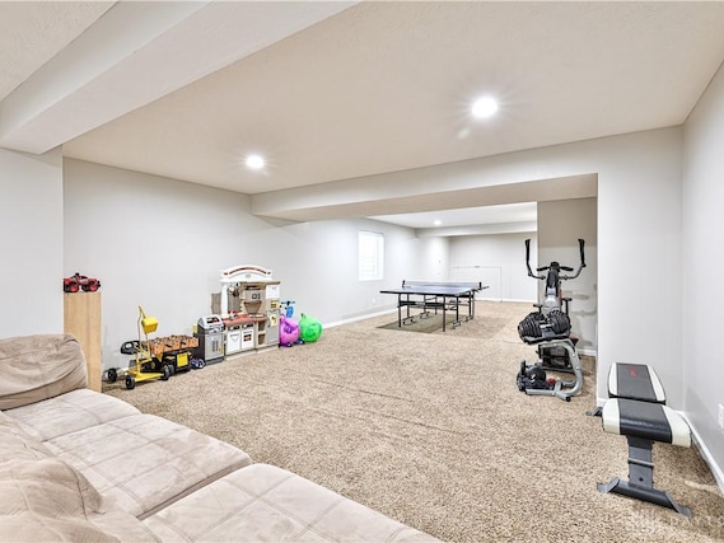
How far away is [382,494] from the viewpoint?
1.90 m

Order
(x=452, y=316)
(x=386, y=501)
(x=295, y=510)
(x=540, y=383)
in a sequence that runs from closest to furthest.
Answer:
(x=295, y=510), (x=386, y=501), (x=540, y=383), (x=452, y=316)

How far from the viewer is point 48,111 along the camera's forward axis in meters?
1.96

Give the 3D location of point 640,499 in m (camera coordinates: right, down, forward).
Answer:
(1.45, 1.18, 1.85)

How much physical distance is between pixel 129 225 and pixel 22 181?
1.55 metres

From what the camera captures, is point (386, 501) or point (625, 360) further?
point (625, 360)

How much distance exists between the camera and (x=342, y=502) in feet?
3.95

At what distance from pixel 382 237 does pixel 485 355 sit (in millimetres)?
4812

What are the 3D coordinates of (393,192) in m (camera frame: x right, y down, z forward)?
(0.37, -0.94, 4.19)

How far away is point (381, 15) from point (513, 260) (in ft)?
35.6

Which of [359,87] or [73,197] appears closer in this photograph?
[359,87]

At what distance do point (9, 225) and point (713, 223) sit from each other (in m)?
4.60

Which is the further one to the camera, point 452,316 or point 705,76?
point 452,316

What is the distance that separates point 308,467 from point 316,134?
2.51 metres

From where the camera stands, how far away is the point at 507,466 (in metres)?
2.16

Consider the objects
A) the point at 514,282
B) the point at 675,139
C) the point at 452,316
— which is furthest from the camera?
the point at 514,282

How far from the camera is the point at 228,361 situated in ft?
15.0

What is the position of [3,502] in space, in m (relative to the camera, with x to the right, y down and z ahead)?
(-0.64, 0.41, 0.63)

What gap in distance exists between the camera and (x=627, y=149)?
2.94 meters

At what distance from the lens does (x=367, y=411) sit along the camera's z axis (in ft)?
9.82

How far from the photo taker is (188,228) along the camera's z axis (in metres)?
4.71

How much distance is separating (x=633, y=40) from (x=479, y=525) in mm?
2454

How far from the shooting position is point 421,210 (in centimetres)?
506
